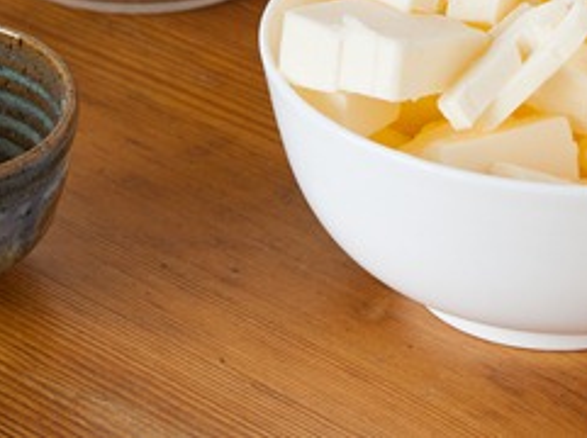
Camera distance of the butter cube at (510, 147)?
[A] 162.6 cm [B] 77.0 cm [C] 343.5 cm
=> [B]
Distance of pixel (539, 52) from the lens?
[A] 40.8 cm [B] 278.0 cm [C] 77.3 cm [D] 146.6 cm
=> [C]
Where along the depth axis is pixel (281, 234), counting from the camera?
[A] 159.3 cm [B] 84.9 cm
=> [B]
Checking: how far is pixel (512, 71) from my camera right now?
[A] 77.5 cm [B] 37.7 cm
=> [A]
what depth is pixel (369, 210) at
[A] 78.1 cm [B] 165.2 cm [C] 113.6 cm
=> [A]
